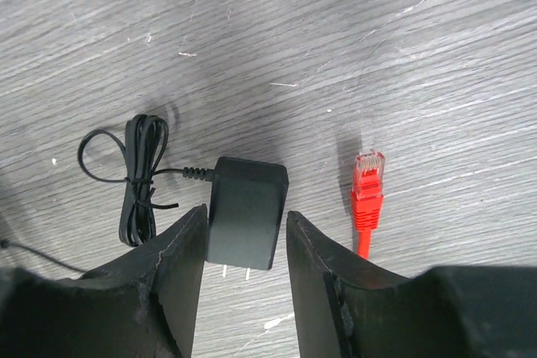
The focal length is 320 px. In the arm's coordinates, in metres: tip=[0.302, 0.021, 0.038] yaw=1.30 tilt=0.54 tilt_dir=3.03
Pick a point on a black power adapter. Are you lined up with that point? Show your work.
Black power adapter: at (249, 190)
Going straight down, the gripper lands at: (243, 216)
Offset right in the picture ≈ 0.003 m
Offset up in the picture ≈ 0.013 m
Picture right, in the arm's axes = (cos(yaw), sin(yaw)) = (cos(1.30), sin(1.30)) = (0.267, 0.964)
Picture up, in the arm's axes = (-sin(yaw), cos(yaw)) = (-0.964, 0.267)
Move = offset right * picture right + offset up * picture up = 0.003 * (0.267, 0.964) + 0.013 * (-0.964, 0.267) = (-0.012, 0.006) m
Target = tip + move = (0.302, 0.021) + (-0.012, 0.006) = (0.290, 0.027) m
Length of the move = sqrt((-0.012)^2 + 0.006^2) = 0.013 m
Lined up (within 0.02 m)? 0.013 < 0.02, so yes
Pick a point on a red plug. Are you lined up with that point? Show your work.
Red plug: at (368, 197)
Going straight down, the gripper lands at: (243, 216)
Offset right in the picture ≈ 0.060 m
Offset up in the picture ≈ 0.005 m
Picture right, in the arm's axes = (cos(yaw), sin(yaw)) = (cos(1.30), sin(1.30)) = (0.267, 0.964)
Picture up, in the arm's axes = (-sin(yaw), cos(yaw)) = (-0.964, 0.267)
Move = offset right * picture right + offset up * picture up = 0.060 * (0.267, 0.964) + 0.005 * (-0.964, 0.267) = (0.011, 0.059) m
Target = tip + move = (0.302, 0.021) + (0.011, 0.059) = (0.313, 0.080) m
Length of the move = sqrt(0.011^2 + 0.059^2) = 0.060 m
Lined up (within 0.02 m)? 0.060 >= 0.02, so no
